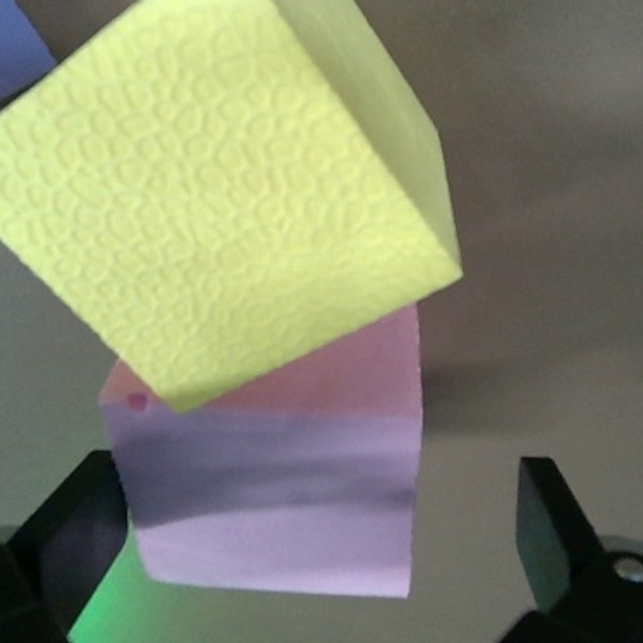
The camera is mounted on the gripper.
1. fingertips to the pink block at (275, 478) under 4.5cm?
Yes
